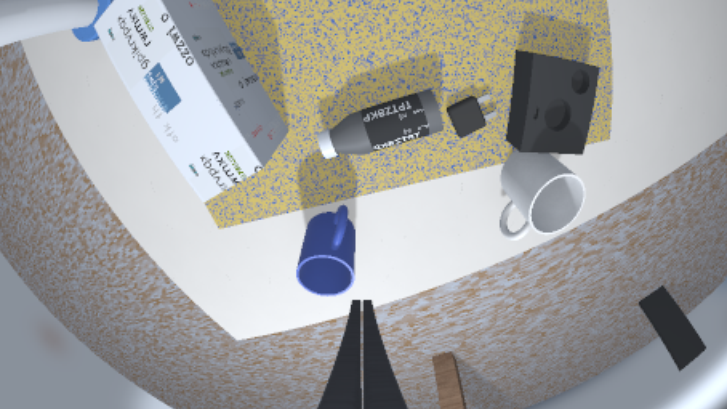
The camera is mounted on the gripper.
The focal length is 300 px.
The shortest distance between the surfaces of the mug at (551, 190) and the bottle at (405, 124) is 10.7 cm.
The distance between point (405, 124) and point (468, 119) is 8.1 cm.
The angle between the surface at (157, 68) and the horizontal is 0 deg.
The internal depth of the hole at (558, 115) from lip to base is 1.3 cm.
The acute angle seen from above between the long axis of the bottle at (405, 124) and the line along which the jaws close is 19 deg.
